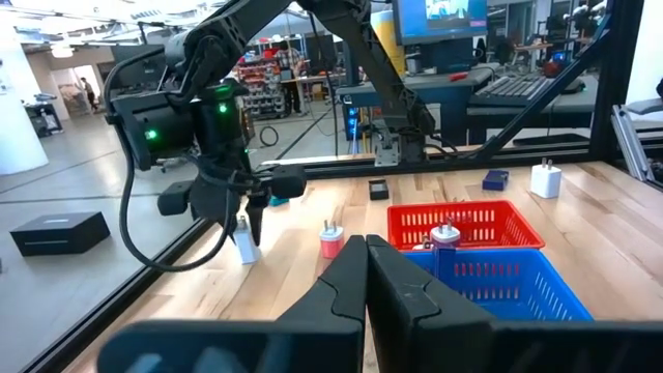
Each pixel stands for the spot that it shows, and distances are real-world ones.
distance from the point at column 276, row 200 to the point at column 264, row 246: 5.9 inches
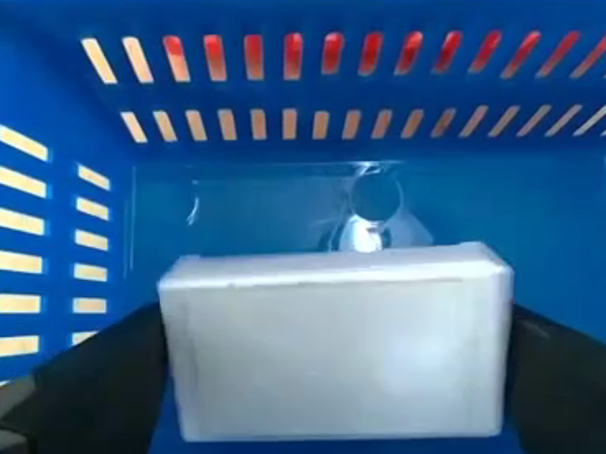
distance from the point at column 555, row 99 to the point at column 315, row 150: 2.1 inches
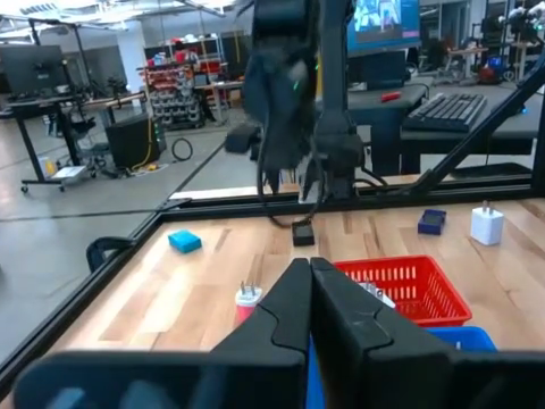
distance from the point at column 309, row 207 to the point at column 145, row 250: 12.2 inches
